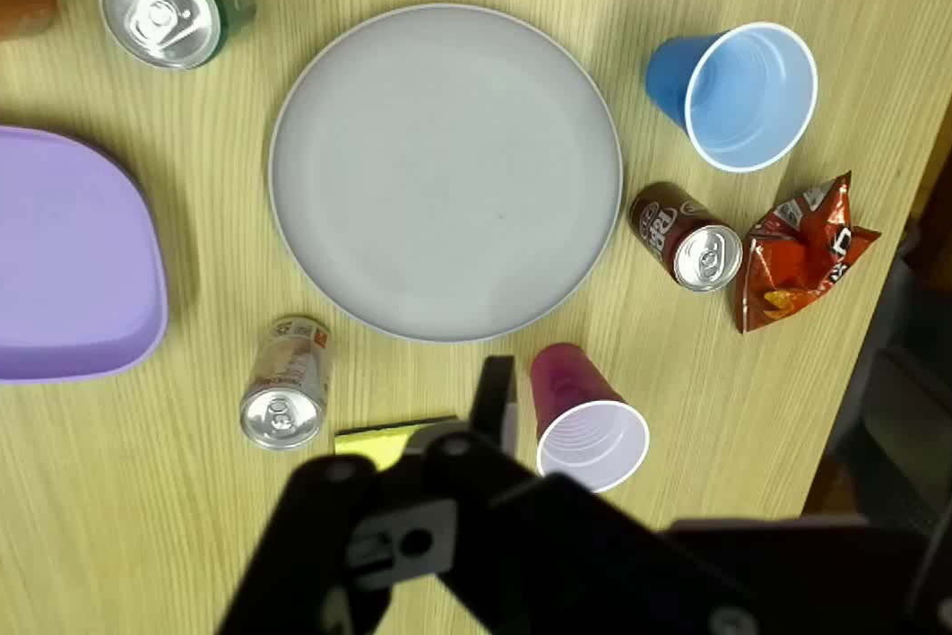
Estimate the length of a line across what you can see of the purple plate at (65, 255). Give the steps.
Actual span ≈ 17.4 cm
Opposite edges: (78, 143), (78, 379)
Apparent span = 379 − 143 = 236 px
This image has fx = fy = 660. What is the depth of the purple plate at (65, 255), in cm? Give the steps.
Depth = focal length × actual span ÷ apparent span = 660 × 17.4 ÷ 236 = 48.7 cm
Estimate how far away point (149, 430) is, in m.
0.553
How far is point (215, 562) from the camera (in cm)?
63.4
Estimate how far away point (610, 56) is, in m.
0.500
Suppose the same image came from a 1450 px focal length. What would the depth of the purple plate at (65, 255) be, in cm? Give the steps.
Depth = focal length × actual span ÷ apparent span = 1450 × 17.4 ÷ 236 = 106.9 cm
